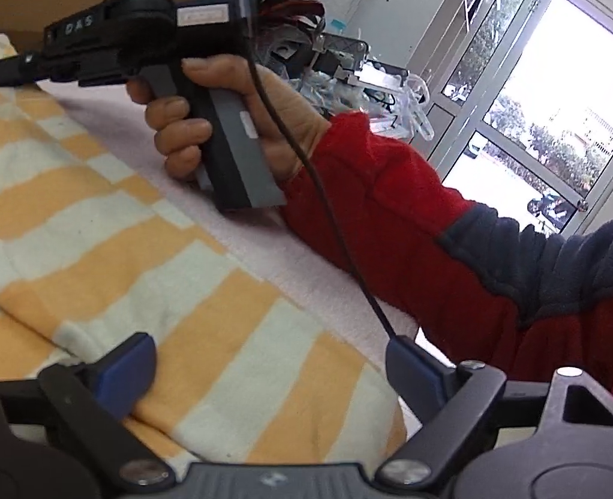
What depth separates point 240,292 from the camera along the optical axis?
0.669ft

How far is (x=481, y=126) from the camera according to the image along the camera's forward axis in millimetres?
2058

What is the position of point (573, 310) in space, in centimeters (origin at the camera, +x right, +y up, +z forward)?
(17.0, -4.0, 24.7)

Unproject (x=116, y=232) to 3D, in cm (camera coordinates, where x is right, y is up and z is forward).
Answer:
(-8.5, 0.7, 18.8)

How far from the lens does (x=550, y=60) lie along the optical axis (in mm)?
1850

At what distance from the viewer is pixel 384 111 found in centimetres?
82.5

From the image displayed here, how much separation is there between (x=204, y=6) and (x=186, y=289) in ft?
0.52

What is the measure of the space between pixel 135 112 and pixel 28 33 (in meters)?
0.18

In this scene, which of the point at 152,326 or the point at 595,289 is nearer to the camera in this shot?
the point at 152,326

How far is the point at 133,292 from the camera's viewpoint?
16.9 centimetres

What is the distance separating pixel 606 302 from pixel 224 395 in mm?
227

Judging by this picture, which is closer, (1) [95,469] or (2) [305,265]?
(1) [95,469]

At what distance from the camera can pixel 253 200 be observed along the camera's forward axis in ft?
0.84

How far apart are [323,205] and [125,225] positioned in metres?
0.13

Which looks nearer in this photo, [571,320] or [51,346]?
[51,346]

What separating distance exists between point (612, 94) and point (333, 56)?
1.96 m

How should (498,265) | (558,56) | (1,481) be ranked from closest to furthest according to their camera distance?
(1,481) < (498,265) < (558,56)

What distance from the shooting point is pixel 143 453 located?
0.211 ft

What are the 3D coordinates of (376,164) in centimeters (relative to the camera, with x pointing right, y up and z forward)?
(4.5, 5.4, 28.0)

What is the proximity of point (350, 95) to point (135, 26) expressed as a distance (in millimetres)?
516

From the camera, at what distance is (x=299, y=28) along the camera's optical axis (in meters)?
0.57

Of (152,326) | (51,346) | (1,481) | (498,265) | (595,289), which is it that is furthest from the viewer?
(498,265)

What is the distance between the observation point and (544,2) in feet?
5.71
